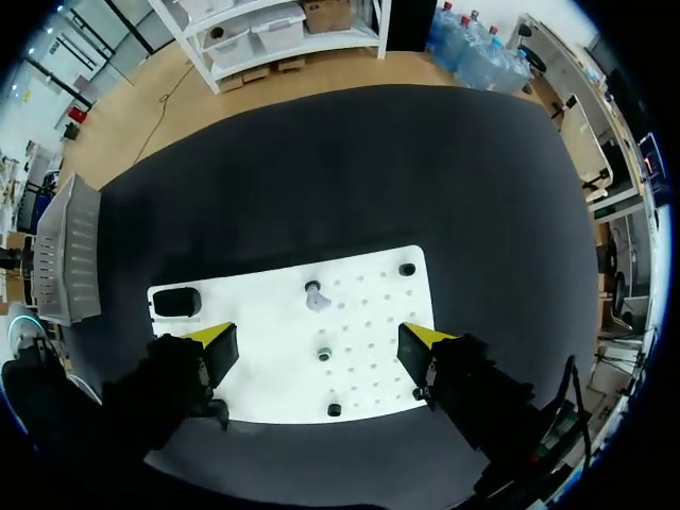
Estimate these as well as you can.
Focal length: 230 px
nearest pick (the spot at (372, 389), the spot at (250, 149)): The spot at (372, 389).
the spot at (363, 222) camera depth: 199 mm.
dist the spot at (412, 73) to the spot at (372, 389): 1617 mm.
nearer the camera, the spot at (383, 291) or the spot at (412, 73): The spot at (383, 291).
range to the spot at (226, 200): 213 mm.
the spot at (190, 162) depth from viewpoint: 224 mm.
